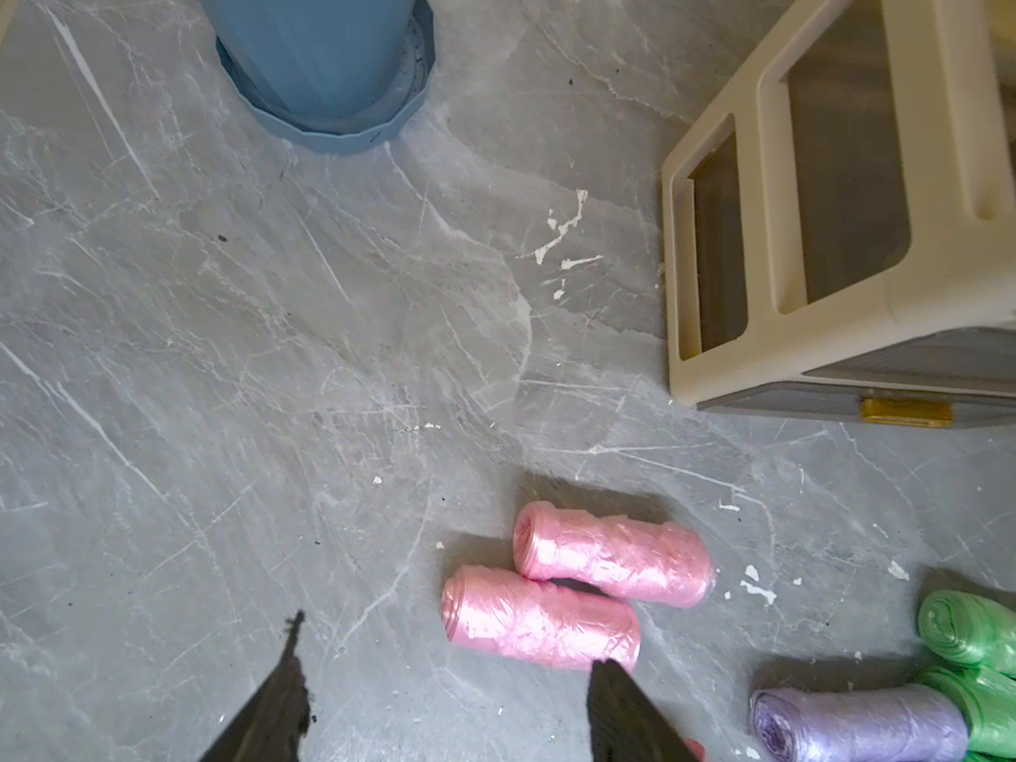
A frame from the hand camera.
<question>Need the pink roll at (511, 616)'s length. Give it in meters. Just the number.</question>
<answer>0.101</answer>
